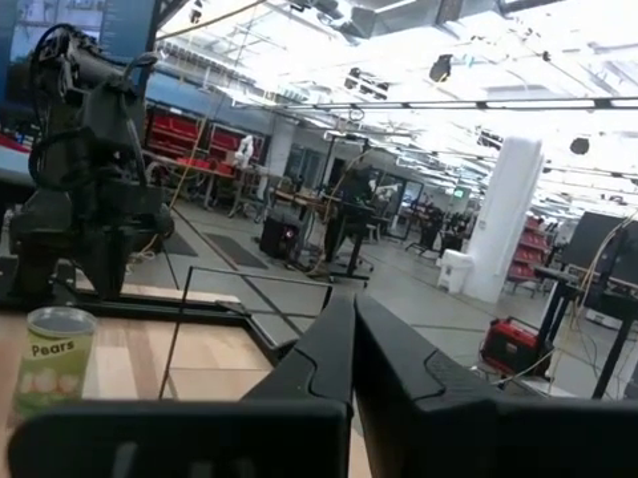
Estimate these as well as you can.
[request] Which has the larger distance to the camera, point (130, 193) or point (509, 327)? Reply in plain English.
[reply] The farther one is point (509, 327).
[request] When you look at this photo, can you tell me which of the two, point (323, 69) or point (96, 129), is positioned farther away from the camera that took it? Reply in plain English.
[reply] Point (323, 69), it's more distant.
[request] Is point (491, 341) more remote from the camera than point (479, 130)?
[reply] No.
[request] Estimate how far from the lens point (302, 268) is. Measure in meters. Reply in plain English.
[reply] It's about 5.24 metres away.
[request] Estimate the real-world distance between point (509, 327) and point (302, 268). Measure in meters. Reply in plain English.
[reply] About 2.42 metres, straight-line.
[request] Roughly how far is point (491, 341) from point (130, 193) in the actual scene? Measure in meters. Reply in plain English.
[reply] Approximately 3.91 metres.
